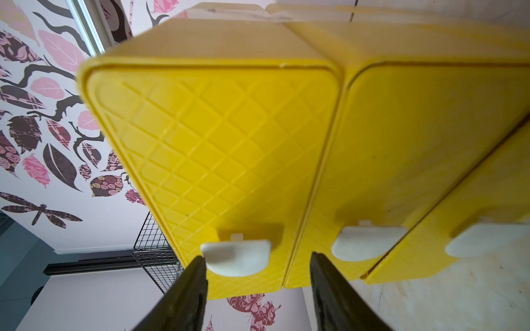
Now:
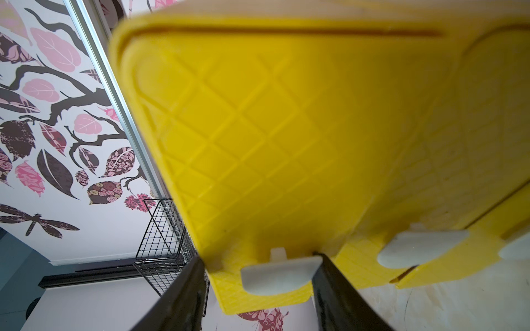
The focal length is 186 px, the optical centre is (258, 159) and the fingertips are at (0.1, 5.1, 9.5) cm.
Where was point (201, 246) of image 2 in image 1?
[170, 228]
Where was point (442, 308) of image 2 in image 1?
[408, 298]
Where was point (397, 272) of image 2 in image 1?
[364, 268]
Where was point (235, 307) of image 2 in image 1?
[213, 291]
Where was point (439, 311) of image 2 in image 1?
[406, 301]
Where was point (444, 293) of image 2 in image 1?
[410, 284]
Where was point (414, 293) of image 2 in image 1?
[386, 286]
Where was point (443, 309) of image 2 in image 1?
[408, 298]
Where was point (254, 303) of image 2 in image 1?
[230, 288]
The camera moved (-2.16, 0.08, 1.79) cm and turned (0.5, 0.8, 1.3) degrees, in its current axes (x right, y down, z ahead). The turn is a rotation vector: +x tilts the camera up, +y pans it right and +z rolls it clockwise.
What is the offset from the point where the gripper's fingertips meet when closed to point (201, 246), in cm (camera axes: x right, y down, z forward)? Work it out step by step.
Same point in image 1: (170, 228)
Lens distortion: small
With the camera's turn undone = (170, 228) rotated by (-0.5, -0.8, -1.3) degrees = (168, 232)
Shift in x = 168 - 201 = -33 px
Pixels from centre = 168 - 258 = -90 px
Depth = (focal length * move right - pixels from centre * move ahead) / shift = (186 * (-2.16) - (-90) * 1.79) / (-33) = (-401.76 - (-161.1)) / (-33) = -240.66 / (-33) = 7.3 cm
Right of the camera: about -2.3 cm
Down from the camera: about 3.2 cm
Offset = (right, down, depth) - fingertips = (-2.3, 3.2, 7.3) - (0.1, 5.1, 9.5) = (-2.4, -1.9, -2.2) cm
If I closed now, would that point be between the fingertips? no
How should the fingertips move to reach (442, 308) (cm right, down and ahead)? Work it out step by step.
Same point in image 1: (408, 298)
Lens distortion: small
With the camera's turn undone = (408, 298) rotated by (-0.5, -0.8, -1.3) degrees = (408, 296)
Shift in x = 408 - 442 = -34 px
Pixels from centre = 408 - 258 = 150 px
Depth = (focal length * move right - pixels from centre * move ahead) / shift = (186 * (-2.16) - 150 * 1.79) / (-34) = (-401.76 - 268.5) / (-34) = -670.26 / (-34) = 19.7 cm
Right of the camera: about 19.6 cm
Down from the camera: about 14.8 cm
Offset = (right, down, depth) - fingertips = (19.6, 14.8, 19.7) - (0.1, 5.1, 9.5) = (19.5, 9.7, 10.2) cm
If I closed now, would that point be between the fingertips? no
